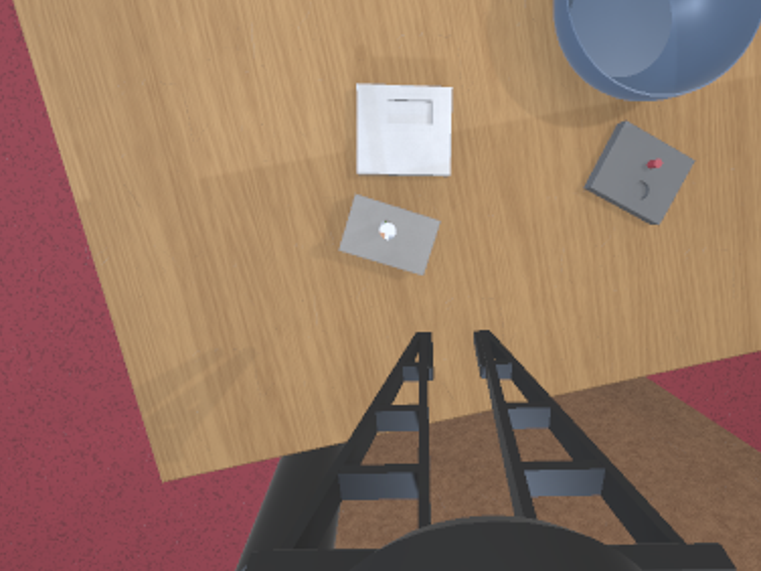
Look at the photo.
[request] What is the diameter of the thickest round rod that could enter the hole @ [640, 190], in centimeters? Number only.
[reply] 1.6
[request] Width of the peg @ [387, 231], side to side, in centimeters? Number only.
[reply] 1.1
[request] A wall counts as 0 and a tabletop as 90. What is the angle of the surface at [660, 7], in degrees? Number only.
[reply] 88
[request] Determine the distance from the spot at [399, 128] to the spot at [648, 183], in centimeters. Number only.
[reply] 21.5
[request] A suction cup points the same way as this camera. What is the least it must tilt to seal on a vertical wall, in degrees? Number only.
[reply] 79
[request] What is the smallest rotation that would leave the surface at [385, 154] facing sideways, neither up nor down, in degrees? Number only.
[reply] 90
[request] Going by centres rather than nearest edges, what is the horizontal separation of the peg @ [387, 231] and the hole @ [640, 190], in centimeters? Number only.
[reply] 21.7
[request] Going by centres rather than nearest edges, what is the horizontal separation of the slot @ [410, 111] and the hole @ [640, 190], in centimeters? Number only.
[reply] 20.5
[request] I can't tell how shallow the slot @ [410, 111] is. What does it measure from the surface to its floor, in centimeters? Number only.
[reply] 0.5
